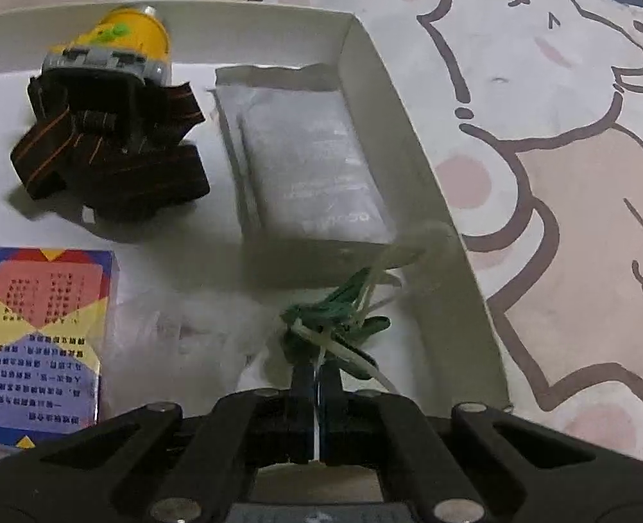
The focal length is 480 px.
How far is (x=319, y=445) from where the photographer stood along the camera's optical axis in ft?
0.334

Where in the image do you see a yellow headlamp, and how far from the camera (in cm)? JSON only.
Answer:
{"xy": [113, 66], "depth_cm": 21.6}

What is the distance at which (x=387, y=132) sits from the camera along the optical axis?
10.54 inches

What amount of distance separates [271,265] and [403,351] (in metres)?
0.076

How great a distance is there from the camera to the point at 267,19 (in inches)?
11.48

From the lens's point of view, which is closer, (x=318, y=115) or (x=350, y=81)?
(x=318, y=115)

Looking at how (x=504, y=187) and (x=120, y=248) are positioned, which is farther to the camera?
(x=504, y=187)

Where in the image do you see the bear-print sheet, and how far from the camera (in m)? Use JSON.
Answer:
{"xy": [639, 209], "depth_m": 0.319}

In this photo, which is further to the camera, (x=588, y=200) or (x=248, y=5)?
(x=588, y=200)

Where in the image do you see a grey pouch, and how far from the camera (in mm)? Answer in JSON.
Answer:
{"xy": [311, 170], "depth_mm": 247}

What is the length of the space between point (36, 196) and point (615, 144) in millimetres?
431

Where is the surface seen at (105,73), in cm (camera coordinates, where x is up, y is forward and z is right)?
(9.5, 21.3, -11.0)

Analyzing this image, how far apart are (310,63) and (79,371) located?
10.09 inches

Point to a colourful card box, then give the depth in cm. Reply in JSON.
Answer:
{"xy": [40, 337], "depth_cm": 17.0}

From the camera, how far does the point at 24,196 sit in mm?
221

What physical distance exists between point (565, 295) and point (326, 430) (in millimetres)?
217

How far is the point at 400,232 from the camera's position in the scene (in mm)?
241

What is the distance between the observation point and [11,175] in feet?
0.738

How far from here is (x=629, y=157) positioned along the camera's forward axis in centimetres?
35.0

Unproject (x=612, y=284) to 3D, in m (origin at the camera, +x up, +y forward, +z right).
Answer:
(-0.015, 0.274, 0.191)

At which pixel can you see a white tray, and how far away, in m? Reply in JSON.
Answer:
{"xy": [370, 66], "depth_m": 0.285}

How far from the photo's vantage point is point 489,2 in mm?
409
